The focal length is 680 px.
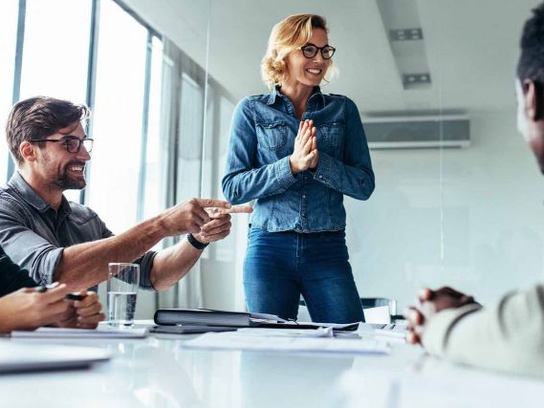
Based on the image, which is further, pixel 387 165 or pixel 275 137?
pixel 387 165

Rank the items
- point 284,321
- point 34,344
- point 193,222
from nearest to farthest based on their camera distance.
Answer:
point 34,344 < point 284,321 < point 193,222

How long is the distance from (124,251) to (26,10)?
2523 millimetres

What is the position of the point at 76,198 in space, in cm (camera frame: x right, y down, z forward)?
(-135, -4, 478)

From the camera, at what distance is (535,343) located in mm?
655

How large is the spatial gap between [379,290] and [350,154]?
2379 mm

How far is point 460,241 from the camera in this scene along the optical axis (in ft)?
15.3

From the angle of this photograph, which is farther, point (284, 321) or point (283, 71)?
point (283, 71)

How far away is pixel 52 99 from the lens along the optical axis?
2531mm

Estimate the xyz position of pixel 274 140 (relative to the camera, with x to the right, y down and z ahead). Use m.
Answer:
(0.01, -0.24, 2.63)

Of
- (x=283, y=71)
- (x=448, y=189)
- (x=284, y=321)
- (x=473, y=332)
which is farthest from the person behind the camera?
(x=448, y=189)

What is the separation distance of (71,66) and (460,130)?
2.71 m

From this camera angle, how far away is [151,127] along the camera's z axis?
519 cm

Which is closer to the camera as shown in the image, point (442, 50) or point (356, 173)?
point (356, 173)

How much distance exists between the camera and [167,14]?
5.16m

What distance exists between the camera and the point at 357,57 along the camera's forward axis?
4.98m

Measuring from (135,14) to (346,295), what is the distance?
3.52m

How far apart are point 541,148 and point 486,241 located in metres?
3.83

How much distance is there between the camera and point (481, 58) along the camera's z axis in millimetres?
4751

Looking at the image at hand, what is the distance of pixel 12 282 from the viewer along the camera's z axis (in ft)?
5.50

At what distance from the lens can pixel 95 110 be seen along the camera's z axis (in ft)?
15.9

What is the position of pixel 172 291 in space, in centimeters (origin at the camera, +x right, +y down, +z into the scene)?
(-75, 66, 519)

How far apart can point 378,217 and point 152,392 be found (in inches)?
170
